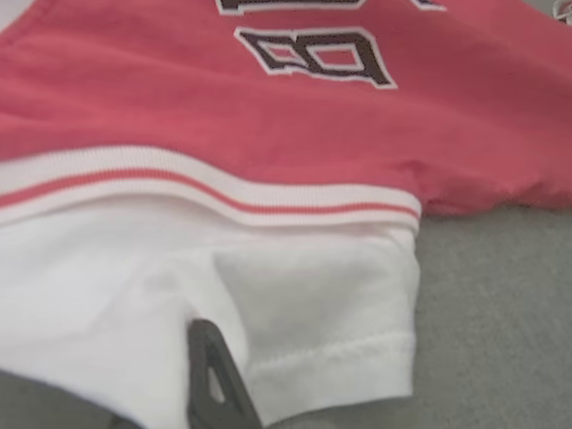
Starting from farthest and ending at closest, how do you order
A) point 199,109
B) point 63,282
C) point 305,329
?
point 199,109 > point 305,329 > point 63,282

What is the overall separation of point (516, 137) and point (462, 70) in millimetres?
36

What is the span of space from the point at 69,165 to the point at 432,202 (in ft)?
0.406

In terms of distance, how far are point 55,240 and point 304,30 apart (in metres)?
0.141

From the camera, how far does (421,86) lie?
239 mm

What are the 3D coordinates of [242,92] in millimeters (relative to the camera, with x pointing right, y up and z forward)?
(-16, 42, 188)

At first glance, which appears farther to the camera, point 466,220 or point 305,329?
point 466,220

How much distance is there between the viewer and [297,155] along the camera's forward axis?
0.588ft

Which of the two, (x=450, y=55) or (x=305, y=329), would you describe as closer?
(x=305, y=329)

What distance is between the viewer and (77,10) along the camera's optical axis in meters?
0.171

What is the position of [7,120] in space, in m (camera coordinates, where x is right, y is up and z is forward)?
(-0.076, 0.027, 0.136)

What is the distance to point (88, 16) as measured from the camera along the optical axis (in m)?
0.173

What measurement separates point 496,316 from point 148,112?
5.18 inches

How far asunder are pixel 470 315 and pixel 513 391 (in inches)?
1.03

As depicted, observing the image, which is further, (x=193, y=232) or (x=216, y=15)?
(x=216, y=15)

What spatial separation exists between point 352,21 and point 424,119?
0.049 m

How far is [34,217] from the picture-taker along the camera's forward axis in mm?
124

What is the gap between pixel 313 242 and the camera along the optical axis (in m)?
0.153

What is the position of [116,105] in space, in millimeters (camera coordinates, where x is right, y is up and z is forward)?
(-52, 34, 160)

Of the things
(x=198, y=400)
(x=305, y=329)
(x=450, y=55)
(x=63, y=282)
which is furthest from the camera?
(x=450, y=55)

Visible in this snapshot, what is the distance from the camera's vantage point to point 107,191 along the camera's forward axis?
0.442 feet

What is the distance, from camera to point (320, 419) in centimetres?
13.2

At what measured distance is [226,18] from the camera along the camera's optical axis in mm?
209
